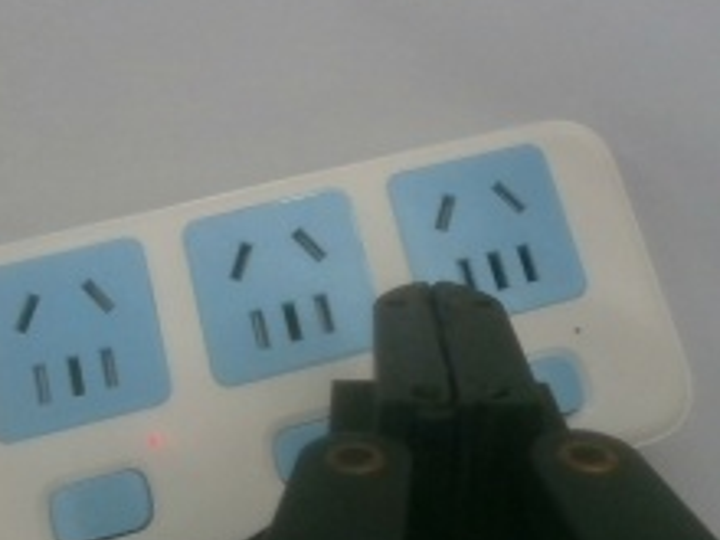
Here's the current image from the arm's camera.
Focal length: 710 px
From the camera, how far is the surface at <227, 328>?
Answer: 5.4 inches.
What's the range from the camera to the surface at <322, 368>?
Answer: 5.3 inches.
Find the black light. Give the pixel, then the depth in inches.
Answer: I can't see the black light here.
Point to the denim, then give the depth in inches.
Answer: I'd need a view that shows the denim, and this one doesn't.
